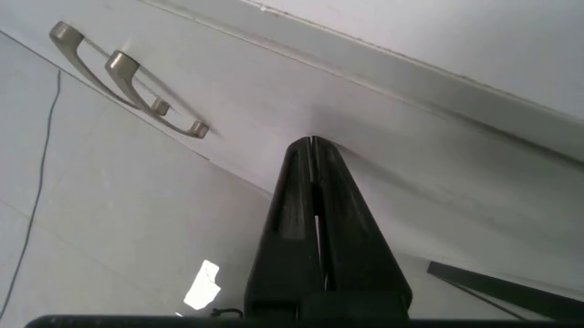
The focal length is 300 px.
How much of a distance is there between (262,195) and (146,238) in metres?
0.42

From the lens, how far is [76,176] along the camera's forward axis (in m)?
1.08

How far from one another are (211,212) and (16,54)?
115.3 centimetres

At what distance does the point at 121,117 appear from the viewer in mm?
1108

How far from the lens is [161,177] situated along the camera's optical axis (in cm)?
102.6

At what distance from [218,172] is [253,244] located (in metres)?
0.26

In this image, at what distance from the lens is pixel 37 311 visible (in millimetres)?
990

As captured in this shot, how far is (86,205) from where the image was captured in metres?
1.05

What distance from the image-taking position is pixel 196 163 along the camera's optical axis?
101.6 cm

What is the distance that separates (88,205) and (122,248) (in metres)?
0.21

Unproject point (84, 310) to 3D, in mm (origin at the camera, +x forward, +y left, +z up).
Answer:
(954, 667, -476)

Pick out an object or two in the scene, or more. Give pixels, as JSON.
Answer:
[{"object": "handles", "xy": [129, 72]}]

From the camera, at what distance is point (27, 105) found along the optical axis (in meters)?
1.20

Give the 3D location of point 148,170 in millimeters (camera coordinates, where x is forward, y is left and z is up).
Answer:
(1038, 498, -27)

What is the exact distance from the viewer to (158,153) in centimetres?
104.9
